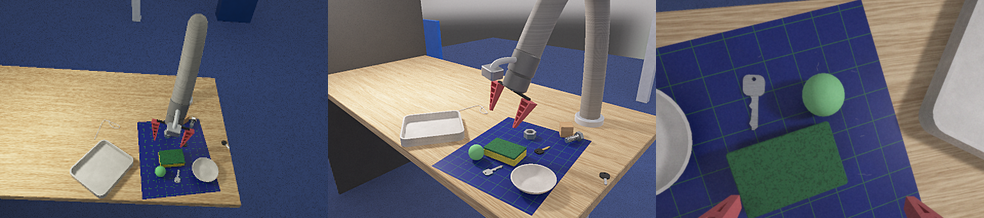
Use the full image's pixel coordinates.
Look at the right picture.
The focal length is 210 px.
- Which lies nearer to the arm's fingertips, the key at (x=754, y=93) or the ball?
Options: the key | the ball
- the ball
